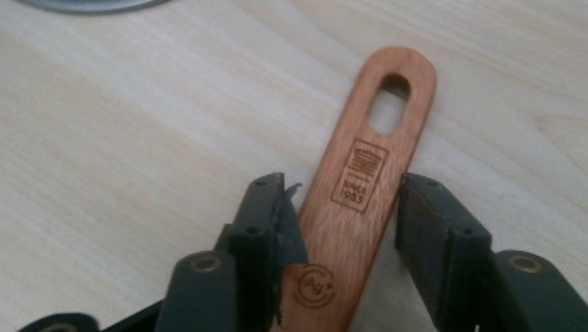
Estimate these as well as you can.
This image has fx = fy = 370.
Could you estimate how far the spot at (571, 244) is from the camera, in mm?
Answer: 111
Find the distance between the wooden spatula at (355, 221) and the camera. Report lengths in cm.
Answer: 11.2
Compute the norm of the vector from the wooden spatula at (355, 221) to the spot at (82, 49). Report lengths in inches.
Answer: 4.6
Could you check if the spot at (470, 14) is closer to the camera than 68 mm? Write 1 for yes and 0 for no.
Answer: 0
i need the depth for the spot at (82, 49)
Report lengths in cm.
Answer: 14.0
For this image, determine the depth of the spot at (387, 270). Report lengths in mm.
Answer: 115
